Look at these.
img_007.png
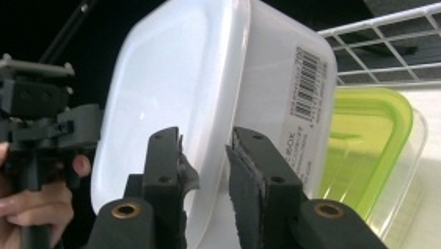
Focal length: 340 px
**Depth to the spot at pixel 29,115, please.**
27.0 centimetres

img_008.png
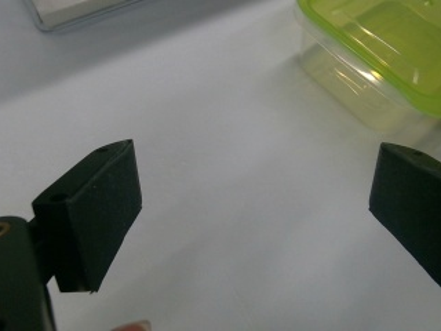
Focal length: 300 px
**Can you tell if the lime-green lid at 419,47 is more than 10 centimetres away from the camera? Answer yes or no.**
yes

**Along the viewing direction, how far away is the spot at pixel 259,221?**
16.3 centimetres

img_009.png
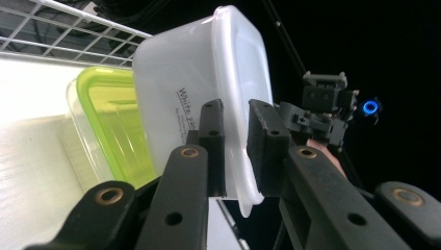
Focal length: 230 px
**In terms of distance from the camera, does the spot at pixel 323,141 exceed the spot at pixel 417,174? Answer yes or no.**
no

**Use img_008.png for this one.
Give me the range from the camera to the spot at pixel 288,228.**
16.2 centimetres

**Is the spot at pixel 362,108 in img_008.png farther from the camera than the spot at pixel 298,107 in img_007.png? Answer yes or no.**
yes

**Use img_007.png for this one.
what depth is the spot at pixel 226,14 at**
10.4 centimetres

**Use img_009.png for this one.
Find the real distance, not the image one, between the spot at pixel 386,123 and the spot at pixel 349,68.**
31.7 centimetres

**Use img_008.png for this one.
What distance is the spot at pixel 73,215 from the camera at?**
7.0 centimetres

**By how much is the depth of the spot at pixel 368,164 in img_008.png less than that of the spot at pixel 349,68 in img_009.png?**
86.9 centimetres

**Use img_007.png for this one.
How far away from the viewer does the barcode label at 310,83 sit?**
13.8 centimetres

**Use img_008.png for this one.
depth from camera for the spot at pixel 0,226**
7.1 centimetres

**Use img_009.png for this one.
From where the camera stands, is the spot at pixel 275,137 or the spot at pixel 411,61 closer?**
the spot at pixel 275,137

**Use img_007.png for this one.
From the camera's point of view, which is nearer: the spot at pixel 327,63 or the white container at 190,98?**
the white container at 190,98

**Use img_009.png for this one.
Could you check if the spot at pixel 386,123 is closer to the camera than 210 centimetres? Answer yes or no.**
yes

